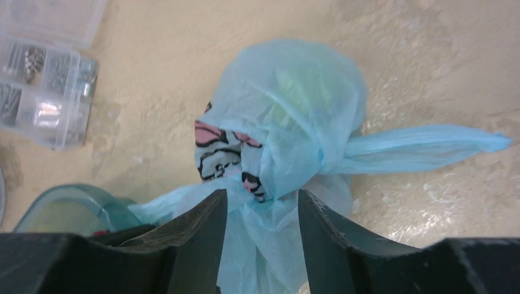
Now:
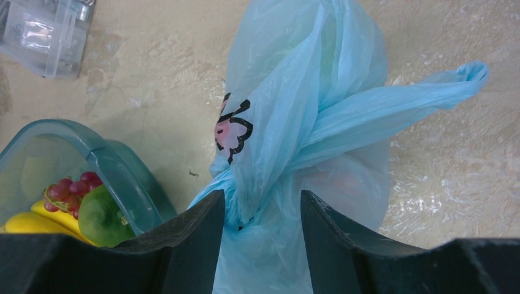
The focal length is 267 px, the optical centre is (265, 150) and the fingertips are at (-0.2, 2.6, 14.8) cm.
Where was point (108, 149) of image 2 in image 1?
[118, 204]
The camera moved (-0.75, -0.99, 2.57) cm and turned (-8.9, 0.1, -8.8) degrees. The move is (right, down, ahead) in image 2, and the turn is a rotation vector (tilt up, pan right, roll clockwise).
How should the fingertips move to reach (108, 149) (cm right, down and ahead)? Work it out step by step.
In image 1: (118, 204)
Lens distortion: small, but the point shifts too little to triangulate reliably
Depth by eye ≈ 25.8 cm
Right of the camera = (x - centre x) * depth / focal length = (108 - 265) * 25.8 / 267 = -15.2 cm
Down from the camera = (y - centre y) * depth / focal length = (149 - 150) * 25.8 / 267 = -0.1 cm
From the fingertips = (right, down, depth) - fingertips = (-15.2, -0.1, 25.8) - (-0.2, 2.6, 14.8) = (-15.0, -2.7, 11.0) cm
Would closing now pinch that exact spot? no
